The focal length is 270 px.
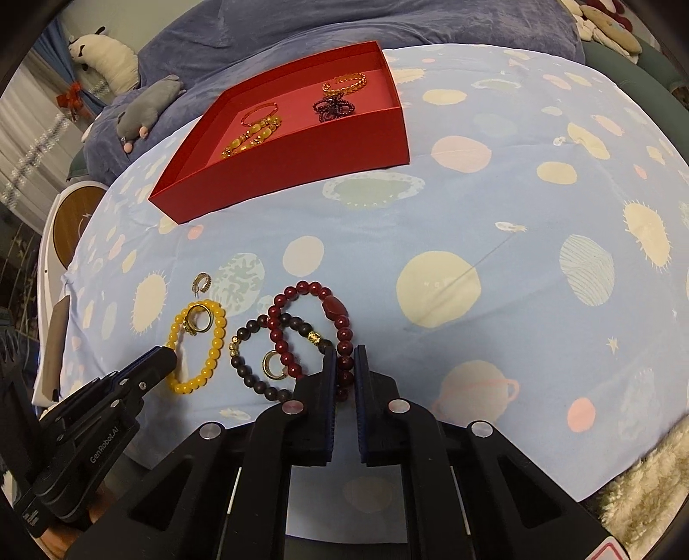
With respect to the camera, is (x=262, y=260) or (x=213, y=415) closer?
(x=213, y=415)

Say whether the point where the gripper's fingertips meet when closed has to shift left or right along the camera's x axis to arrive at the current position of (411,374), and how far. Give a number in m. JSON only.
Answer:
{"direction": "right", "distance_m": 0.031}

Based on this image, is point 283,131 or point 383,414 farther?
point 283,131

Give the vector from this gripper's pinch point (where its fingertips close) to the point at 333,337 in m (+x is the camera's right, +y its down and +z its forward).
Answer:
(-0.008, -0.011, 0.015)

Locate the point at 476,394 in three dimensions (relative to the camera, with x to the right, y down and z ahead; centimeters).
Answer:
(6.2, 4.9, 10.9)

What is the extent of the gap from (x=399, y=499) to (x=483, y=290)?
4.54 inches

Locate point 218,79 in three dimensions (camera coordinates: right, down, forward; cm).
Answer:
(-53.0, -88.3, 75.7)

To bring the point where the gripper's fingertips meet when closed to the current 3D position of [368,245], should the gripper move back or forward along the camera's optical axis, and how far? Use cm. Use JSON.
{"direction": "forward", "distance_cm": 3.2}

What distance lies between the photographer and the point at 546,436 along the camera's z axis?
3.46 inches

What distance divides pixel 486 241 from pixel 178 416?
23.7 cm

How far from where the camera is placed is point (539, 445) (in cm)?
8.7

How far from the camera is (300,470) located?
11.7cm

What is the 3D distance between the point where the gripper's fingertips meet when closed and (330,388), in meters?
0.040

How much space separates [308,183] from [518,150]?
6.88 inches

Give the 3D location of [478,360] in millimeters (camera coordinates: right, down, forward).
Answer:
(65, 34, 116)

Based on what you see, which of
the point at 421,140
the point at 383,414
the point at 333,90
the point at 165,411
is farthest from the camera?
the point at 333,90

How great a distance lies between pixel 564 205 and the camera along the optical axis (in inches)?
5.13

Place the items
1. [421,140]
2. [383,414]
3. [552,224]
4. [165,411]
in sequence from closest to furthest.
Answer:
[383,414] → [552,224] → [165,411] → [421,140]

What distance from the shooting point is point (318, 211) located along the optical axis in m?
0.185

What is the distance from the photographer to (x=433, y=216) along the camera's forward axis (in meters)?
0.157

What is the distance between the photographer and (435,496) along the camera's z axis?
43 millimetres

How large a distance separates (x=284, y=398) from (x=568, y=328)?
0.158 meters

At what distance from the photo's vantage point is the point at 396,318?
13.8 cm

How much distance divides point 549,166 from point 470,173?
73 mm

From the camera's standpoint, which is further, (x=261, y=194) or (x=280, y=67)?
(x=280, y=67)

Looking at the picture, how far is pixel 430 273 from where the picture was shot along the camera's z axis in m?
0.142

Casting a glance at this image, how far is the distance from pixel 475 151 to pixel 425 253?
0.105 m
